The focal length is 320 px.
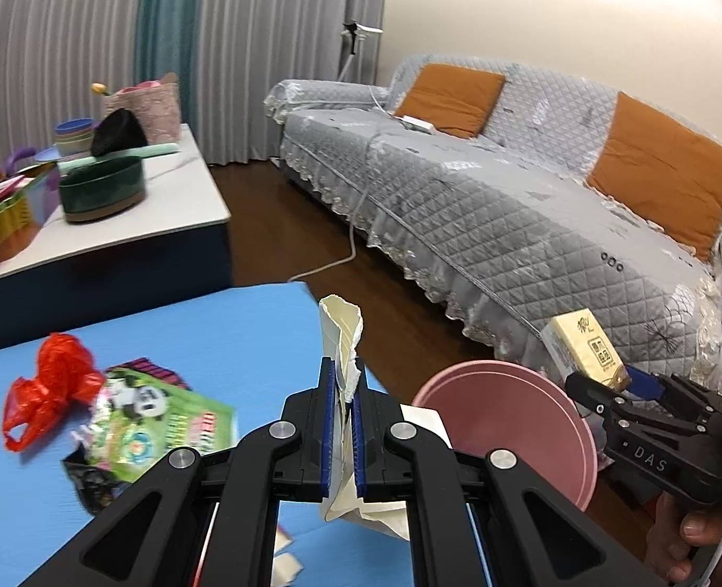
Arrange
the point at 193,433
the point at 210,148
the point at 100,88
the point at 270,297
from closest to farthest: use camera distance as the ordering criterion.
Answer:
the point at 193,433
the point at 270,297
the point at 100,88
the point at 210,148

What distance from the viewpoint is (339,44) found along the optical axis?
1814 millimetres

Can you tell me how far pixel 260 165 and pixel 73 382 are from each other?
209.2 cm

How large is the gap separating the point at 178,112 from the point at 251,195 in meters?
0.844

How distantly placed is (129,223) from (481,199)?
645 millimetres

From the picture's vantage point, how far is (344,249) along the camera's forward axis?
1.176 meters

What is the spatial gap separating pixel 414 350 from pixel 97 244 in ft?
2.331

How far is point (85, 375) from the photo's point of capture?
0.667ft

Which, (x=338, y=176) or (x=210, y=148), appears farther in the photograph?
(x=210, y=148)

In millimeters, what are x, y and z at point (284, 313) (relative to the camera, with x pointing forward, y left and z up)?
(372, 90, -24)

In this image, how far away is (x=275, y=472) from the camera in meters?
0.063

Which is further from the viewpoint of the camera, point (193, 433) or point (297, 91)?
point (297, 91)

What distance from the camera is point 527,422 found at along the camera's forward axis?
39.1 centimetres

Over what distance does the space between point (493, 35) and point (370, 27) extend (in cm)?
112.7

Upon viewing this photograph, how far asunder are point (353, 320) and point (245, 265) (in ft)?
3.194

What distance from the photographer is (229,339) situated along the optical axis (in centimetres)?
32.6

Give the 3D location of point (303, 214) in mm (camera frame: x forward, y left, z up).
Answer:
(1400, 254, 354)

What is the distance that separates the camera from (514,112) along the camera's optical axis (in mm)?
1116

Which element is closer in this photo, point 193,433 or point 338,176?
point 193,433

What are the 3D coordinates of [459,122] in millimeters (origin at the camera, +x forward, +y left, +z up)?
(1213, -435, 733)

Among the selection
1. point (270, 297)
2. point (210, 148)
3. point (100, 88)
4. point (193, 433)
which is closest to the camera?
point (193, 433)

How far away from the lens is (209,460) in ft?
0.211

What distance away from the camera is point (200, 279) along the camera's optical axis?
0.368 m
